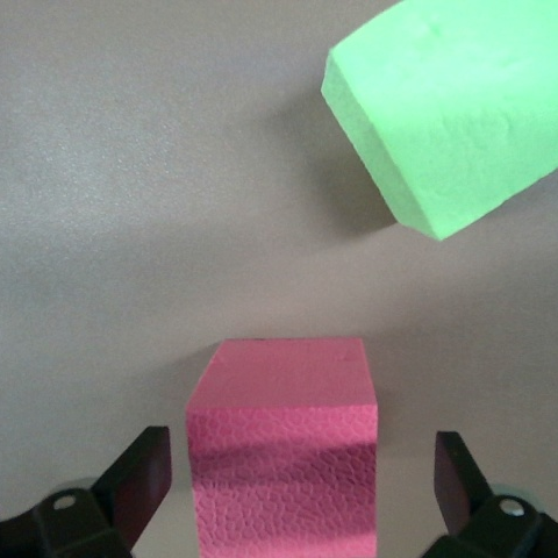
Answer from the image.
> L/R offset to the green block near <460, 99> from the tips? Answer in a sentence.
I need to move sideways to line up with the green block near <460, 99>, and the move is 44 mm to the right.
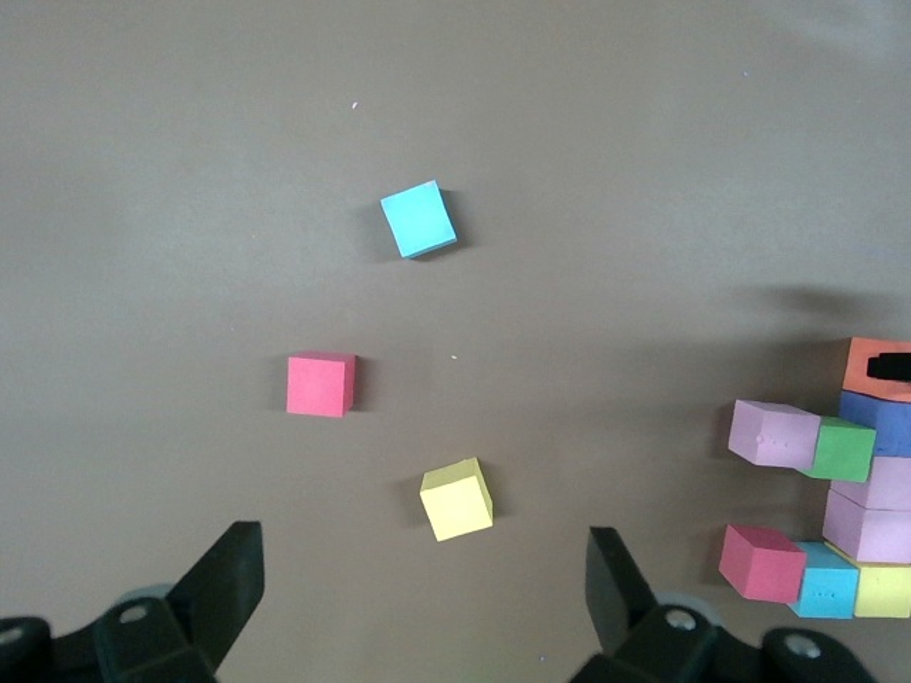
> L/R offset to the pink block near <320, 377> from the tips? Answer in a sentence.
I need to move sideways to line up with the pink block near <320, 377>, and the move is 134 mm to the left.
